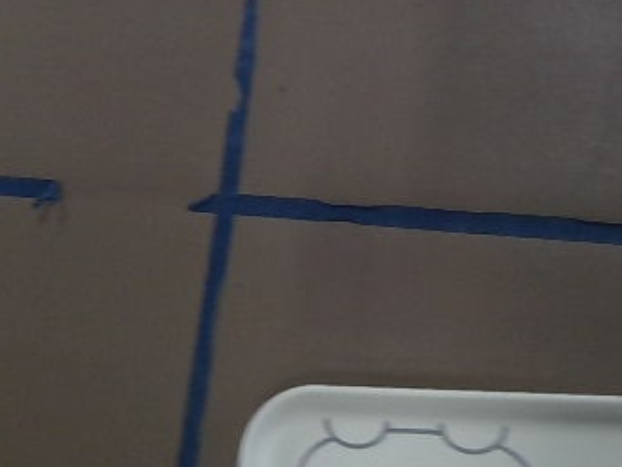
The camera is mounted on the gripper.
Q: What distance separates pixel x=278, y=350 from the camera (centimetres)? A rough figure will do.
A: Looks like 38 centimetres.
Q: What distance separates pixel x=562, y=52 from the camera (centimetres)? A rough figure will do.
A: That's 37 centimetres.
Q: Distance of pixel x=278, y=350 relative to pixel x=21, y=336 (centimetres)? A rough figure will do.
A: 13 centimetres
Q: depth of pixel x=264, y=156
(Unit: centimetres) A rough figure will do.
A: It's about 40 centimetres away.
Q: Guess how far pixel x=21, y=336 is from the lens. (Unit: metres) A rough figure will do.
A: About 0.42 metres.
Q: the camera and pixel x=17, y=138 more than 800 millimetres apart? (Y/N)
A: N
